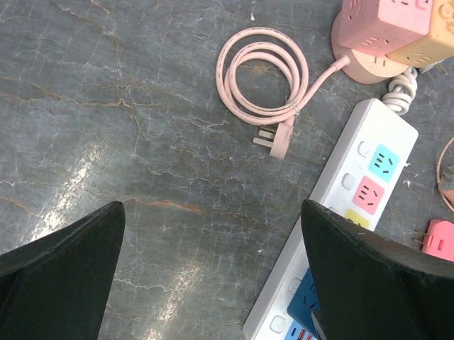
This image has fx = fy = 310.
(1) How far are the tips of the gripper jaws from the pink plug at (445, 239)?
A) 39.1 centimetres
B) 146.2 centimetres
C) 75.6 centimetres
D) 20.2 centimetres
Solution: A) 39.1 centimetres
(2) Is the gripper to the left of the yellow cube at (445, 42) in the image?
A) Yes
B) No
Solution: A) Yes
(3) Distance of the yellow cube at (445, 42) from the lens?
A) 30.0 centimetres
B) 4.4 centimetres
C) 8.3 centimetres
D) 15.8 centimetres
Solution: A) 30.0 centimetres
